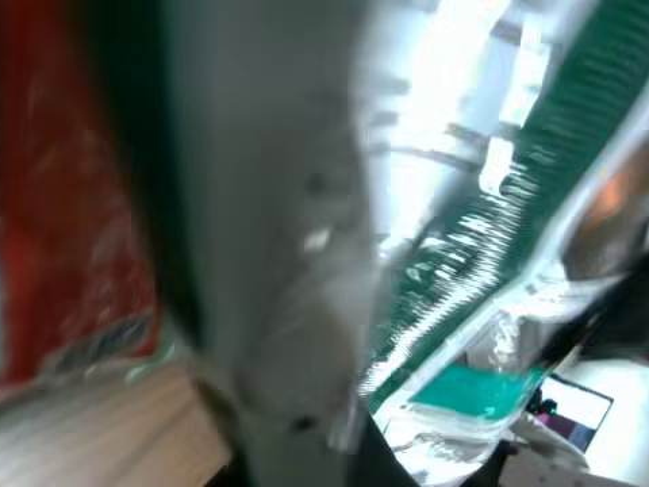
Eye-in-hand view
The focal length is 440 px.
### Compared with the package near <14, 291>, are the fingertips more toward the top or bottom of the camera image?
bottom

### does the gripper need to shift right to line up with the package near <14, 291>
no

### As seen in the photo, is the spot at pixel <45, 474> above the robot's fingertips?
no

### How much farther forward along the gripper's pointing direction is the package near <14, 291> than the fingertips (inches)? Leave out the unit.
0.9

